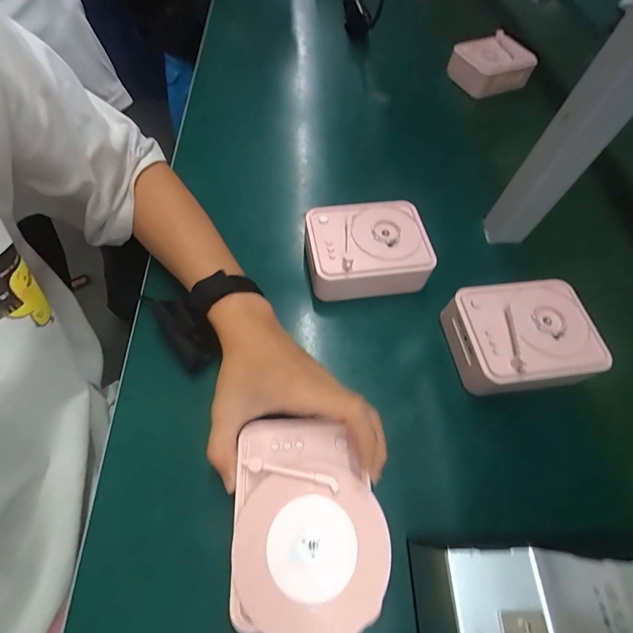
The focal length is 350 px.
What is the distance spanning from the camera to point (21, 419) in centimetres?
24.9

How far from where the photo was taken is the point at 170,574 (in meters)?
0.26

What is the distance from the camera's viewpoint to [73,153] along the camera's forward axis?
0.898 feet

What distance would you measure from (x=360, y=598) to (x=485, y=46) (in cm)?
82.8

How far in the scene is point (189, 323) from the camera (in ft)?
1.01

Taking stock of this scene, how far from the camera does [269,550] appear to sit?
0.23 metres

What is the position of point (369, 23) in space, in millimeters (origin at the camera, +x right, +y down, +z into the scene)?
(92, -511, 609)

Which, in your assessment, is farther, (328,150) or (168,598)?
(328,150)

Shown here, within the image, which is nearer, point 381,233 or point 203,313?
point 203,313

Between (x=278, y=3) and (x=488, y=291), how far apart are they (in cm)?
88.3

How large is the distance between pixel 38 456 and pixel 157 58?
3.972ft

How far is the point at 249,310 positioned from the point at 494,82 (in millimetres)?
630

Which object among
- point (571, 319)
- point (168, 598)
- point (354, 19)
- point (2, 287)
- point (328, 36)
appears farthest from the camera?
point (328, 36)

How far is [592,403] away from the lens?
53.9 centimetres

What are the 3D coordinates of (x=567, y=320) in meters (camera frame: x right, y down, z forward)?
(0.237, 0.004, 0.330)

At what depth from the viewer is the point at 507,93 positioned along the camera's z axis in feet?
2.12

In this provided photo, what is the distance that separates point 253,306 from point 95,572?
0.22 metres

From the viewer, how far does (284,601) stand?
219mm

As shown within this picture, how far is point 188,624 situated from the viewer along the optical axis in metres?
0.25

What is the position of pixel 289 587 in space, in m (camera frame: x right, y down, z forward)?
(-0.017, 0.173, 0.223)

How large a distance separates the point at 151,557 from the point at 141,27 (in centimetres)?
132.2

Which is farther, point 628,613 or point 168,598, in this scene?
point 168,598

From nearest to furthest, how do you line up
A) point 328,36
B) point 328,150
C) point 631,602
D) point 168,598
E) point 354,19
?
point 631,602
point 168,598
point 354,19
point 328,36
point 328,150
